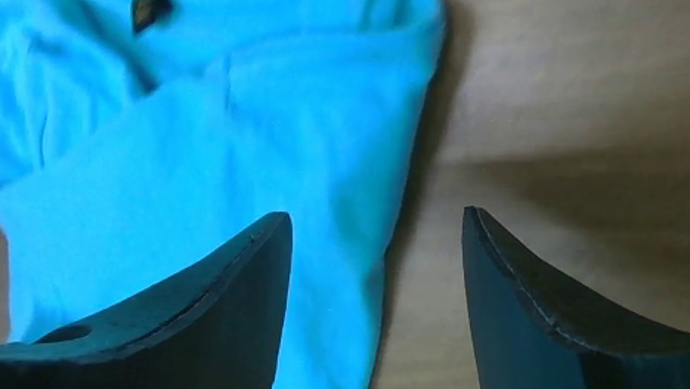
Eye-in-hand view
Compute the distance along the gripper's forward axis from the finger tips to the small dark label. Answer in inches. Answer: Approximately 4.0 in
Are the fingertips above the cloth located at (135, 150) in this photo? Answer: No
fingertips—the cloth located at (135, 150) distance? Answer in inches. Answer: Approximately 5.2 in
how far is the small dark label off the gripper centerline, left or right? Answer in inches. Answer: 3.5 in left
